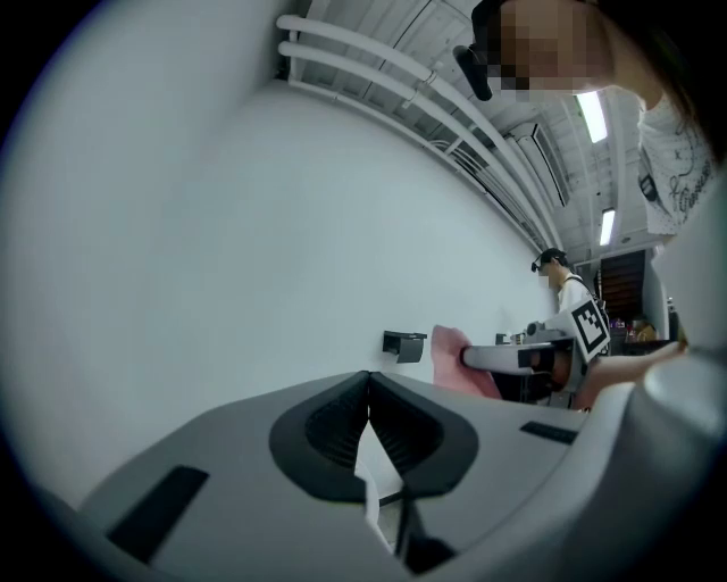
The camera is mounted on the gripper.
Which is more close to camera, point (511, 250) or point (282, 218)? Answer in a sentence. Of point (511, 250) and point (282, 218), the shallower in depth is point (282, 218).
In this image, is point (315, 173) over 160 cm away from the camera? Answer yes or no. No.
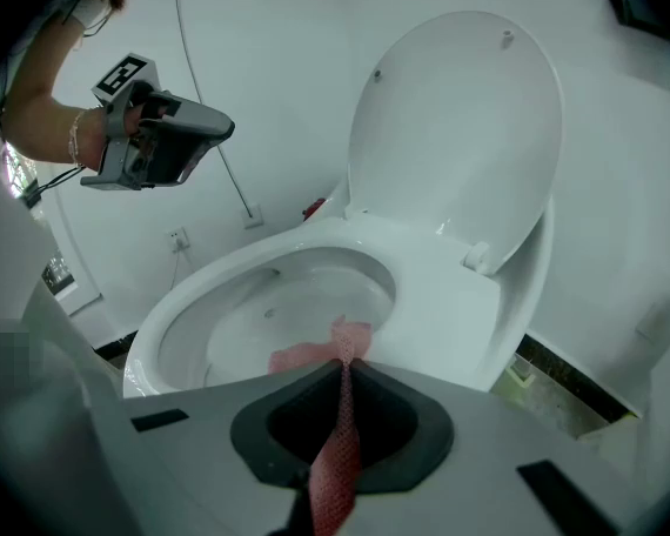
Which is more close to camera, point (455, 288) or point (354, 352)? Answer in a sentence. Of point (455, 288) and point (354, 352), the shallower in depth is point (354, 352).
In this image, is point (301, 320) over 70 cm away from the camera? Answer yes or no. No.
